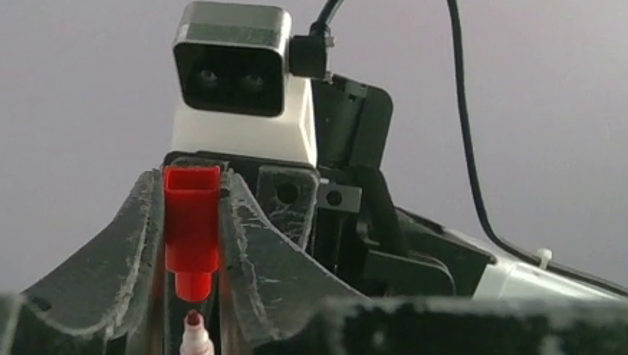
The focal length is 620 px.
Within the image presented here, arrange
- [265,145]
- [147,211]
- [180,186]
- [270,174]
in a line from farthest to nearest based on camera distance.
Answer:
1. [265,145]
2. [270,174]
3. [180,186]
4. [147,211]

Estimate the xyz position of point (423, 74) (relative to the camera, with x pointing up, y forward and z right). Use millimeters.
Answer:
(121, 739, 122)

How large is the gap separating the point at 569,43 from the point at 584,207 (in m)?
0.179

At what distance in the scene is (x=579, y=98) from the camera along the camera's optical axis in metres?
0.731

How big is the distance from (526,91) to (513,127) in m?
0.043

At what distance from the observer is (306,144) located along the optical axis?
9.83 inches

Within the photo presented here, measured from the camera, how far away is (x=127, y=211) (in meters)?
0.115

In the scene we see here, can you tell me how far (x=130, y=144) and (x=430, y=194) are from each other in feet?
1.191

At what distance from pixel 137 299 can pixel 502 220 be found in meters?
0.698

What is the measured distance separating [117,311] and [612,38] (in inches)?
29.93

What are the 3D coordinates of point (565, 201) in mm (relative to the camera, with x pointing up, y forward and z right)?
(-23, 734, 267)

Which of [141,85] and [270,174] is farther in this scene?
[141,85]

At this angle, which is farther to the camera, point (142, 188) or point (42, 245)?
point (42, 245)

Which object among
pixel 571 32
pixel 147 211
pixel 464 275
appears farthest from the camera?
pixel 571 32

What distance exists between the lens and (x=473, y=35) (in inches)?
28.90

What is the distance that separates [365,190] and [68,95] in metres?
0.558

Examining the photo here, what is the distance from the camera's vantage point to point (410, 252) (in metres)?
0.331

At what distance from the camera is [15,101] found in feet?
2.477

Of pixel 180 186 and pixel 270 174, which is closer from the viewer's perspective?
pixel 180 186

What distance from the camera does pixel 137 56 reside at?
0.748 meters

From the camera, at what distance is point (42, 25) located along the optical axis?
2.466 ft

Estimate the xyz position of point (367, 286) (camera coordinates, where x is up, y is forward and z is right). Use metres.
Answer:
(-0.052, 0.312, 0.024)

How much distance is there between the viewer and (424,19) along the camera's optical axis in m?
0.737
